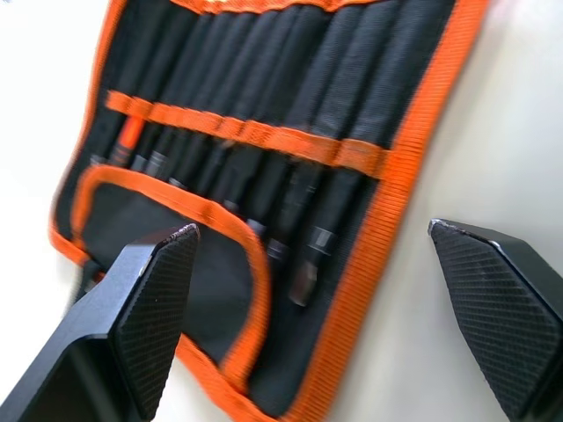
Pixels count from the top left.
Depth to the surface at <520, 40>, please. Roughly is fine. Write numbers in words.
Ninety-seven millimetres
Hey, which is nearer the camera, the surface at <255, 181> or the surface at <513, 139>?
The surface at <513, 139>
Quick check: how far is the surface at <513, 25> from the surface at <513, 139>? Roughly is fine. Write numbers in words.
Thirty-four millimetres
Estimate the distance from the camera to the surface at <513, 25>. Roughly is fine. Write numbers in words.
Ninety-nine millimetres
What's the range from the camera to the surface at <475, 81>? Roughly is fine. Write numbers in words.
One hundred one millimetres
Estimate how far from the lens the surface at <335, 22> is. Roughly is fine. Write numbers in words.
One hundred twenty-five millimetres
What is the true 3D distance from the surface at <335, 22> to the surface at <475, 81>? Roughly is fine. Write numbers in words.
Fifty-four millimetres
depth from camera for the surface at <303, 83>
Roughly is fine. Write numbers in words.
One hundred twenty-six millimetres
